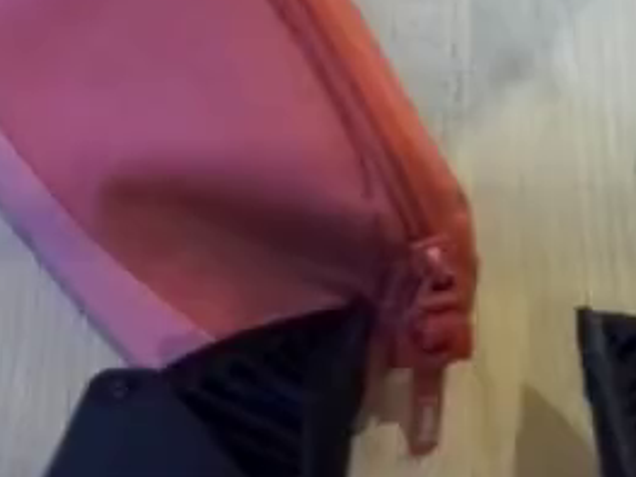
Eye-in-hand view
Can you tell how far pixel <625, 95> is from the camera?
approximately 29.0 cm
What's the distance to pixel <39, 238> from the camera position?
approximately 23.5 cm
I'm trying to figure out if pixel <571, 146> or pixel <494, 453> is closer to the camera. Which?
pixel <494, 453>
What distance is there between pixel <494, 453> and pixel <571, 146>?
approximately 10.4 cm
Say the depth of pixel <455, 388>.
approximately 24.4 cm
